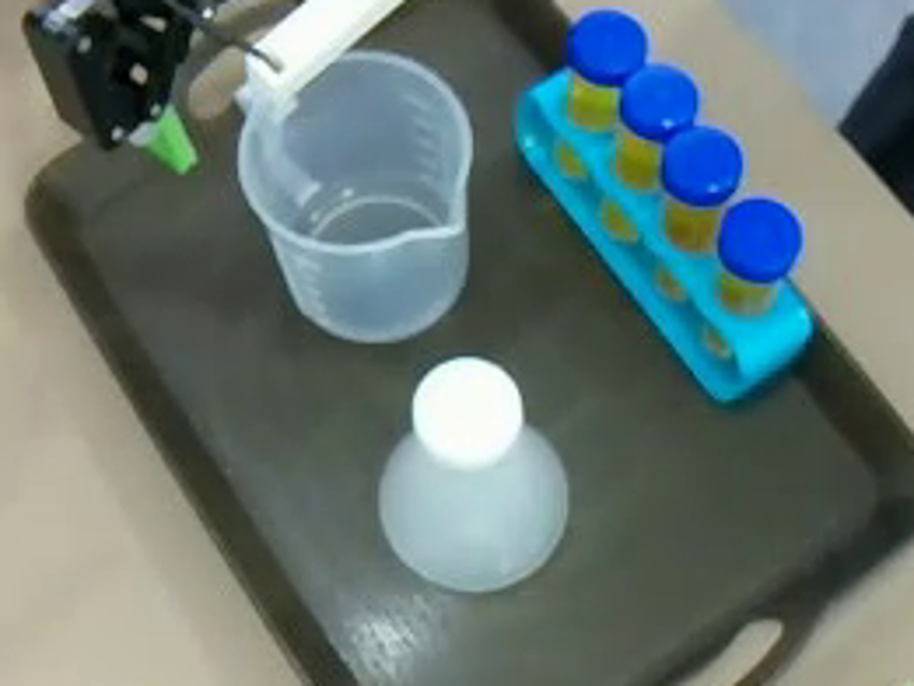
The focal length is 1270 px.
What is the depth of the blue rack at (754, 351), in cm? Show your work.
Real size ≈ 17.2 cm
Opposite edges: (541, 85), (776, 372)
Size in the image = √((776 − 541)² + (372 − 85)²) = 371 px
Distance = focal length × real size / size in the image = 1270 × 17.2 / 371 = 58.9 cm
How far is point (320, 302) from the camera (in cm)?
55.5
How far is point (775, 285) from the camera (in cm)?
54.7
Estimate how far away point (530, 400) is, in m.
0.589
